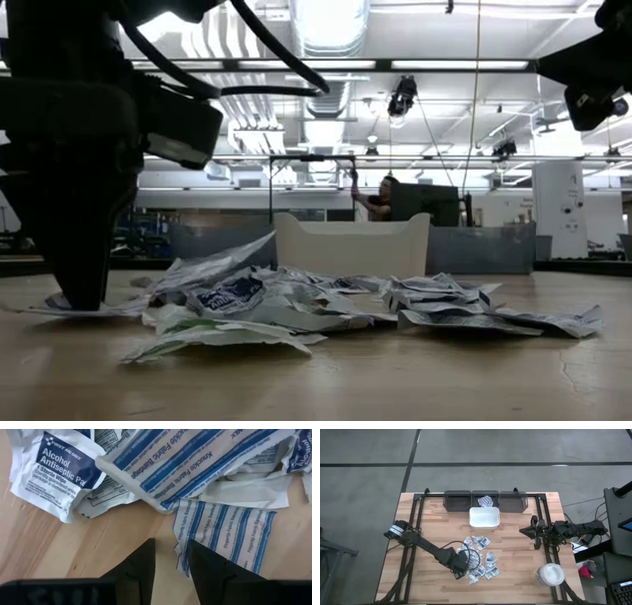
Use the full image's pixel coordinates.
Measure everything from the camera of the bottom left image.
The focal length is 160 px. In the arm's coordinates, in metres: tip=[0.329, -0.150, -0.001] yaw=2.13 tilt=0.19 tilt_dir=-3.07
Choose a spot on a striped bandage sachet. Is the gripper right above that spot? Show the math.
Striped bandage sachet: pixel (229, 534)
Where the gripper would land: (171, 543)
Offset right in the picture ≈ 0.041 m
Offset up in the picture ≈ 0.006 m
Picture right, in the arm's axes = (cos(yaw), sin(yaw)) = (cos(2.13), sin(2.13)) = (-0.531, 0.848)
Picture up, in the arm's axes = (-sin(yaw), cos(yaw)) = (-0.848, -0.531)
Move = offset right × picture right + offset up × picture up = 0.041 × (-0.531, 0.848) + 0.006 × (-0.848, -0.531) = (-0.027, 0.032) m
Goal = tip + move = (0.329, -0.150) + (-0.027, 0.032) = (0.302, -0.118) m
Distance to move = √((-0.027)² + 0.032²) = 0.042 m
Lined up (within 0.02 m)? 0.042 ≥ 0.02, so no
